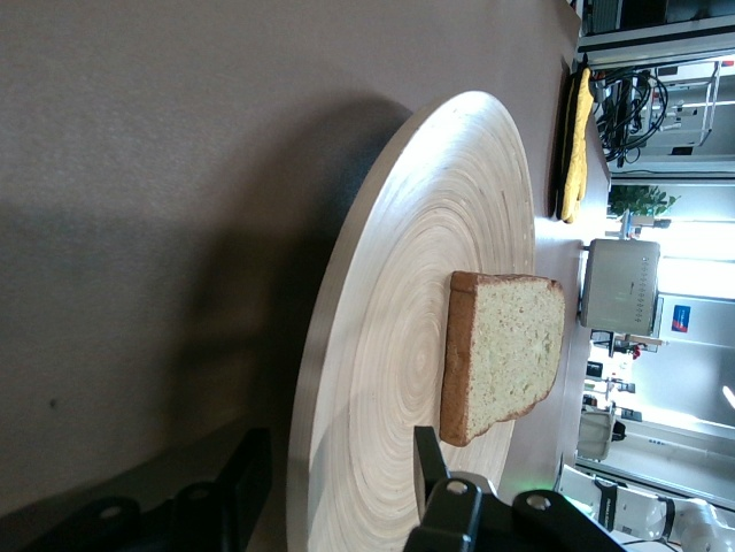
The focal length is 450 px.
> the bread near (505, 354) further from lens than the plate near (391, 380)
Yep.
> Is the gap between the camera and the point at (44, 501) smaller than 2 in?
Nope.
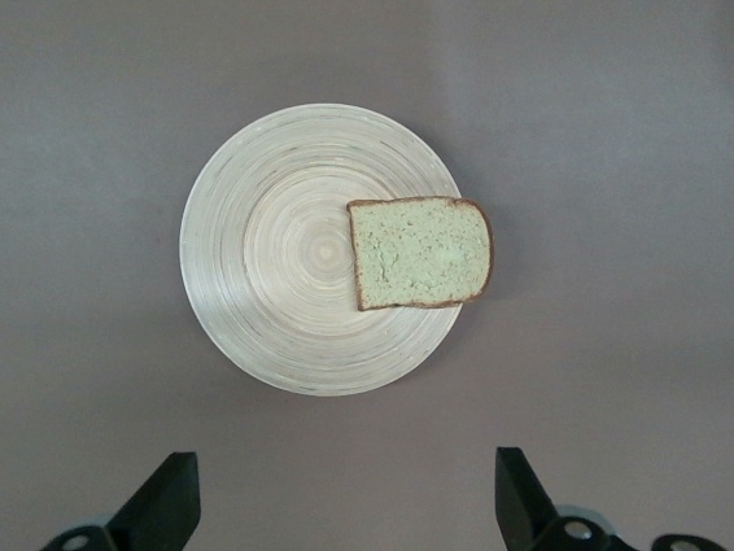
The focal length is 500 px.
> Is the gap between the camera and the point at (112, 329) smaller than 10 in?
Nope.
